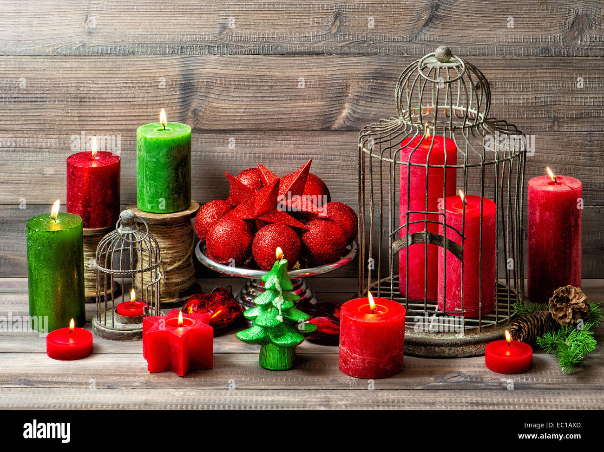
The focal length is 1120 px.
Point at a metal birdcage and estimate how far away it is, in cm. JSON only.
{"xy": [441, 221], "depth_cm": 134.7}
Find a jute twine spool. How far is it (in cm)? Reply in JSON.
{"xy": [171, 252], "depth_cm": 144.6}
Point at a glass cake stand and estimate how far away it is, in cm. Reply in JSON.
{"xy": [257, 275], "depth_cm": 135.2}
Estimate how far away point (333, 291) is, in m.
1.524
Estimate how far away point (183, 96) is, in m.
1.499
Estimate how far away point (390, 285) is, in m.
1.446
